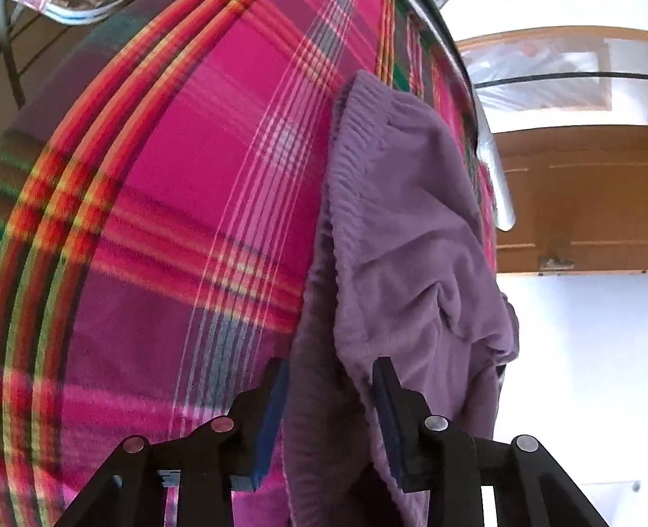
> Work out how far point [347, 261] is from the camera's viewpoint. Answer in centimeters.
The camera is 15.2 cm from point [347, 261].
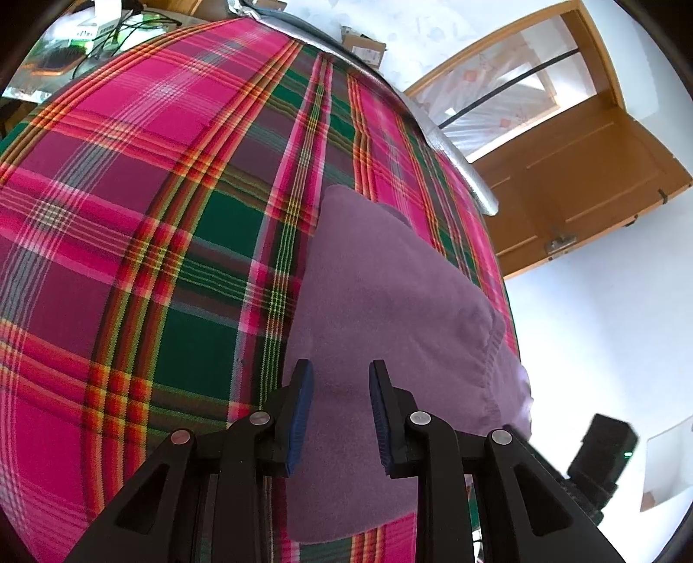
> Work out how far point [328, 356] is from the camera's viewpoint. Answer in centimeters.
The camera is 13.3 cm from point [328, 356].
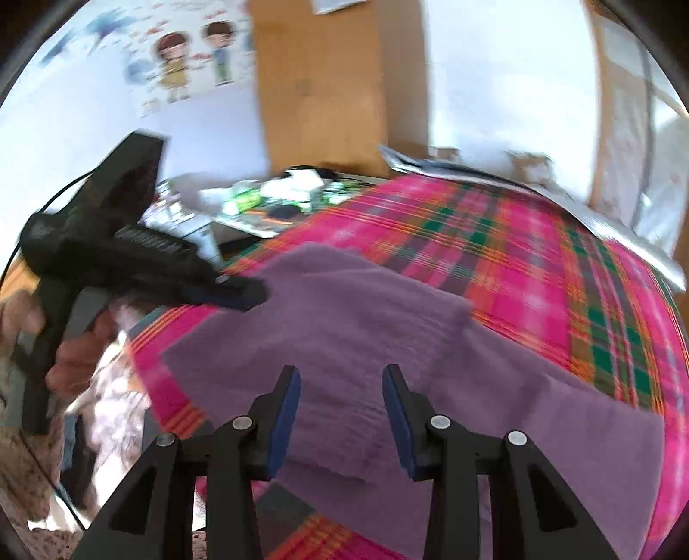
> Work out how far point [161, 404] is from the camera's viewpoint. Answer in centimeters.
The camera is 18.1 cm from point [161, 404].
